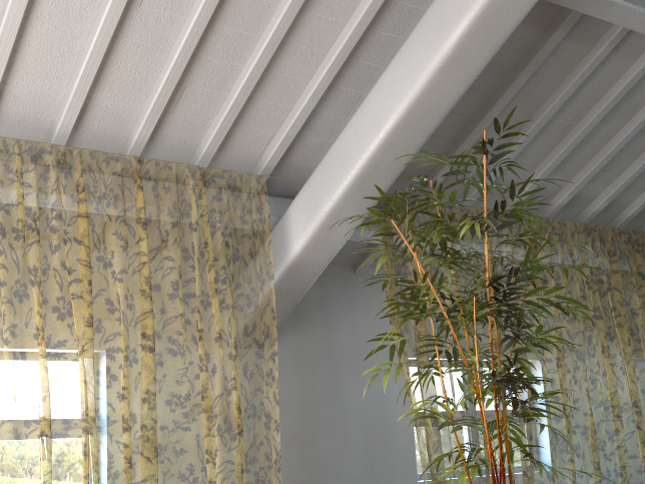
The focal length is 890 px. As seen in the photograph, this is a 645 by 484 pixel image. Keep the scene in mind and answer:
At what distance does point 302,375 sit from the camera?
6217 millimetres

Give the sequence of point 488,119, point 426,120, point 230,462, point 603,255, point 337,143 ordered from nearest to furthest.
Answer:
point 426,120, point 337,143, point 488,119, point 230,462, point 603,255

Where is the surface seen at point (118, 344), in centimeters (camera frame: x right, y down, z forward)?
(-248, 124, 1069)

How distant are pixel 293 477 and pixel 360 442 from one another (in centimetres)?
62

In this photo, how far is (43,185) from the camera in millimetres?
10968

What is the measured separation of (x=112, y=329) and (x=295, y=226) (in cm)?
615

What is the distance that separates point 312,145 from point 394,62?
38.3 inches

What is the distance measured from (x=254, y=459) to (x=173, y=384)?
4.37ft

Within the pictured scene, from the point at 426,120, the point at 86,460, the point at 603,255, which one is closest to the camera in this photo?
the point at 426,120

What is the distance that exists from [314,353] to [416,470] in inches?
47.9

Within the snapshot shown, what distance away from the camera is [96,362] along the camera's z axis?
10.8 m

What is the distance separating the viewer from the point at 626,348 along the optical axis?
46.8 ft

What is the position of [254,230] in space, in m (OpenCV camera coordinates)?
(-0.83, -0.13, 10.87)

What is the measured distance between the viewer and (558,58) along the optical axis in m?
5.57

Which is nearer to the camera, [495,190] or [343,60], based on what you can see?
[343,60]

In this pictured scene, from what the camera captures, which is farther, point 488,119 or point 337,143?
point 488,119

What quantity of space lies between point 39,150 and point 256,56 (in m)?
7.36

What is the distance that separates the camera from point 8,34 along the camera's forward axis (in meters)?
4.09

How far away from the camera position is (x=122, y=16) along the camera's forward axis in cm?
430

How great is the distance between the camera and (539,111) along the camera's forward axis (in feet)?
19.3

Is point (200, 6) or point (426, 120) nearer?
point (200, 6)

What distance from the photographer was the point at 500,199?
261 inches

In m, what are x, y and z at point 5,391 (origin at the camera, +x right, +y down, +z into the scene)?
(-3.76, 1.77, 10.39)
